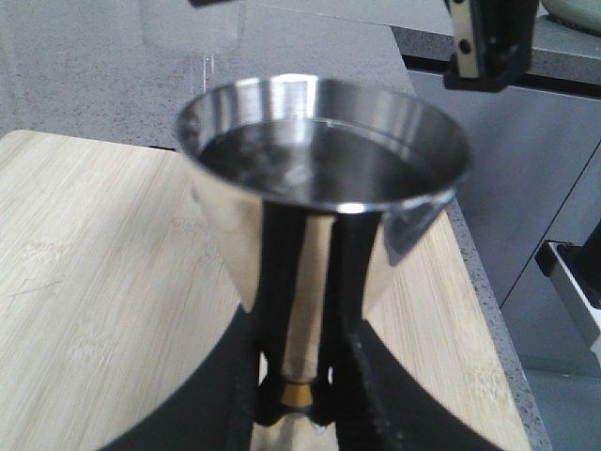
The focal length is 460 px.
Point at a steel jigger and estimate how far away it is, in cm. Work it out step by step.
Pixel: (322, 176)
Edge pixels: (301, 75), (301, 416)
Apparent span = 416 − 75 = 341 px
Real span ≈ 7.9 cm
Distance from the camera = focal length × real span / apparent span = 460 × 7.9 / 341 = 10.7 cm
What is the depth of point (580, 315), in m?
0.366
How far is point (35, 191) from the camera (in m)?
0.249
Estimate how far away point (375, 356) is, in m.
0.086
